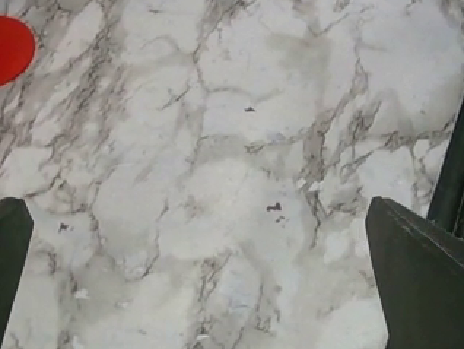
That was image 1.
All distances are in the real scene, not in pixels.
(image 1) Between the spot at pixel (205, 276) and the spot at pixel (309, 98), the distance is 15.5 cm.
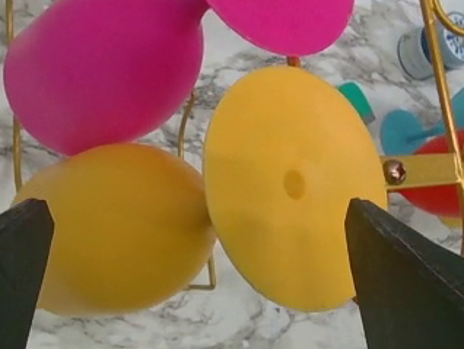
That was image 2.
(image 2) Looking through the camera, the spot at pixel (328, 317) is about 59.4 cm away.
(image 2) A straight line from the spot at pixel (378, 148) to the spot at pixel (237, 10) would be 52.0 cm long.
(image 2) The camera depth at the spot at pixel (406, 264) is 10.3 cm.
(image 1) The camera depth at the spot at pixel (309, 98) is 42.3 cm.
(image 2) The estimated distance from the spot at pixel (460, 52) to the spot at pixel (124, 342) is 48.5 cm.
